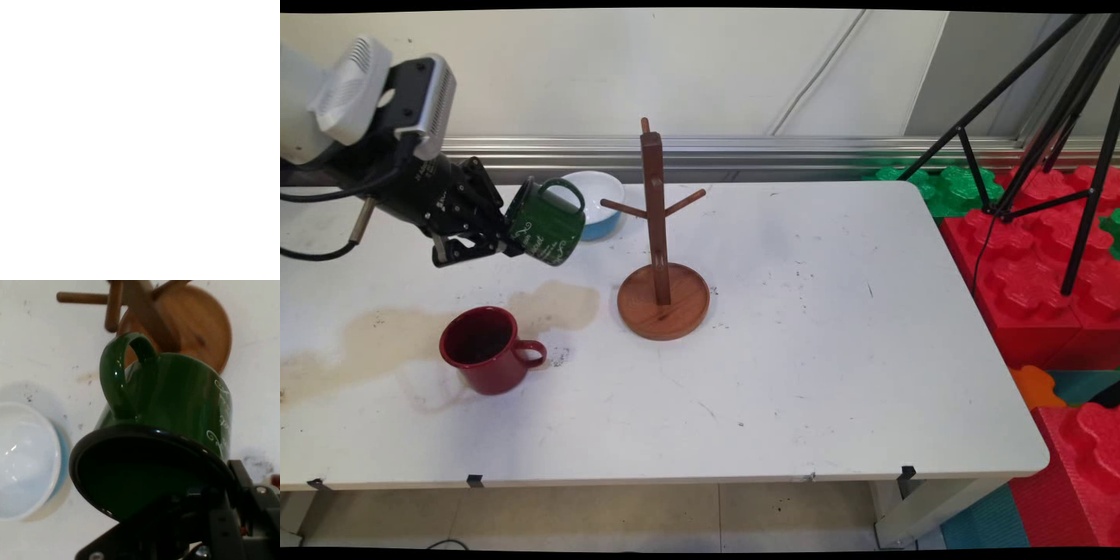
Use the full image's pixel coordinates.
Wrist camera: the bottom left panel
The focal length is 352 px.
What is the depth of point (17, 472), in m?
0.479
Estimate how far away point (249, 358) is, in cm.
42.8
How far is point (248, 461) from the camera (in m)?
0.413
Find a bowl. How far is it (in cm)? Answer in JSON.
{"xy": [14, 461], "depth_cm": 48.2}
